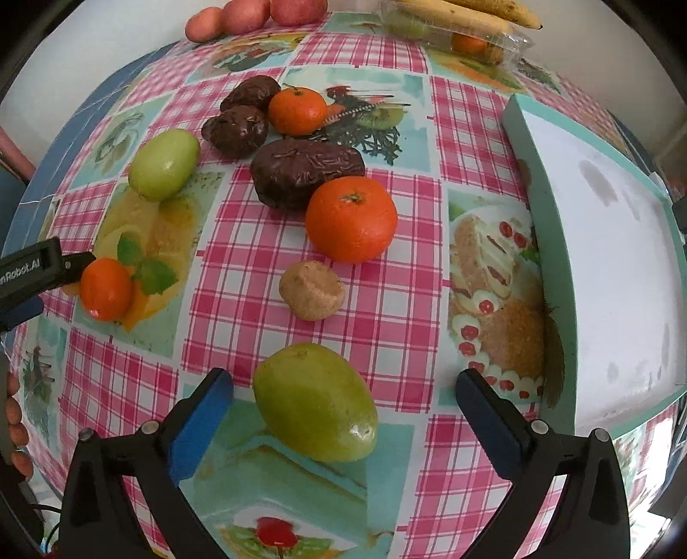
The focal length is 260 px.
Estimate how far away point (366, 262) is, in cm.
12.3
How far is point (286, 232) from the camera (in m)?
0.127
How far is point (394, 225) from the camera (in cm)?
10.4
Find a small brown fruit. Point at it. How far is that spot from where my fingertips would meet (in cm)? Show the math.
Where the fingertips would meet: at (344, 368), depth ≈ 12.9 cm
Small brown fruit: at (313, 292), depth ≈ 9.7 cm
Ahead = object depth - fingertip depth = 9.7 - 12.9 = -3.2 cm
Right of the fingertips ≈ -1.2 cm
Down from the fingertips ≈ -3.8 cm
Total distance = √(ahead² + right² + down²) = √((-3.2)² + (-1.2)² + (-3.8)²) = 5.1 cm
